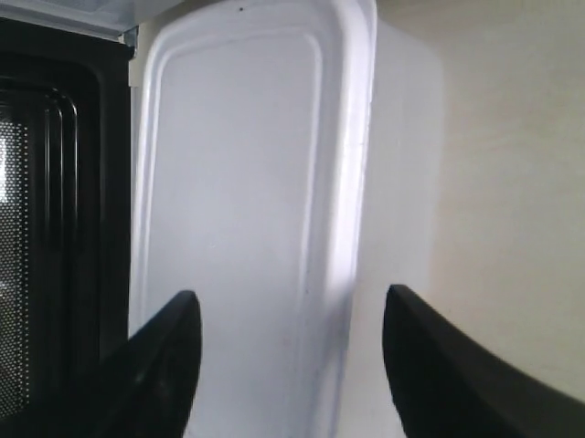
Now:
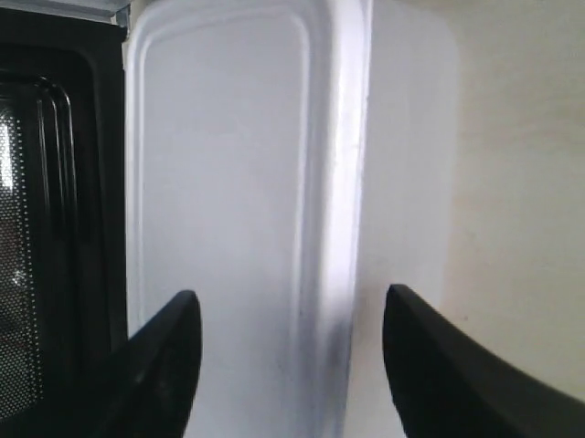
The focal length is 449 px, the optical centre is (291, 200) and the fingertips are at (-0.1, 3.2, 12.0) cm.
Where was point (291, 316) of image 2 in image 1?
[295, 307]
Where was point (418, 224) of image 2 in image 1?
[408, 224]
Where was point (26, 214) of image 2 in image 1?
[26, 224]
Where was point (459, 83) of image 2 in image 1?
[443, 101]
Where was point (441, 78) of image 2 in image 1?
[428, 95]
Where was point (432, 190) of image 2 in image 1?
[420, 194]
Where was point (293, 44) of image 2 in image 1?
[307, 59]
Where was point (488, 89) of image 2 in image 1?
[468, 107]
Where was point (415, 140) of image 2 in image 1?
[406, 149]
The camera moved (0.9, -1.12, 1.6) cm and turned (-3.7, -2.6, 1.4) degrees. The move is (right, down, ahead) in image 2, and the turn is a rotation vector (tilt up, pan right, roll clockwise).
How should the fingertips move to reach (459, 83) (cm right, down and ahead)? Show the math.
In image 1: (443, 101)
Lens distortion: small
Without the rotation = (443, 101) rotated by (3.7, 2.6, -1.4) degrees = (466, 64)
Disparity in y = 64 - 83 = -19 px
Pixels from centre = 64 - 200 = -136 px
Depth = (focal length * move down - pixels from centre * move ahead) / disparity = (449 * (-1.12) - (-136) * 1.6) / (-19) = (-502.88 - (-217.6)) / (-19) = -285.28 / (-19) = 15.0 cm
Right of the camera = (x - centre x) * depth / focal length = (459 - 291) * 15.0 / 449 = 5.6 cm
Down from the camera = (y - centre y) * depth / focal length = (83 - 200) * 15.0 / 449 = -3.9 cm
From the fingertips = (right, down, depth) - fingertips = (5.6, -3.9, 15.0) - (-0.1, 3.2, 12.0) = (5.7, -7.1, 3.0) cm
Is that point where the fingertips would close? no
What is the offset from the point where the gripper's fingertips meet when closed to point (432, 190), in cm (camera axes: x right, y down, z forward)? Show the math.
In image 1: (420, 194)
Lens distortion: small
Without the rotation = (420, 194) rotated by (3.7, 2.6, -1.4) degrees = (442, 161)
Disparity in y = 161 - 190 = -29 px
Pixels from centre = 161 - 200 = -39 px
Depth = (focal length * move down - pixels from centre * move ahead) / disparity = (449 * (-1.12) - (-39) * 1.6) / (-29) = (-502.88 - (-62.4)) / (-29) = -440.48 / (-29) = 15.2 cm
Right of the camera = (x - centre x) * depth / focal length = (432 - 291) * 15.2 / 449 = 4.8 cm
Down from the camera = (y - centre y) * depth / focal length = (190 - 200) * 15.2 / 449 = -0.3 cm
From the fingertips = (right, down, depth) - fingertips = (4.8, -0.3, 15.2) - (-0.1, 3.2, 12.0) = (4.9, -3.5, 3.2) cm
Is that point where the fingertips would close? no
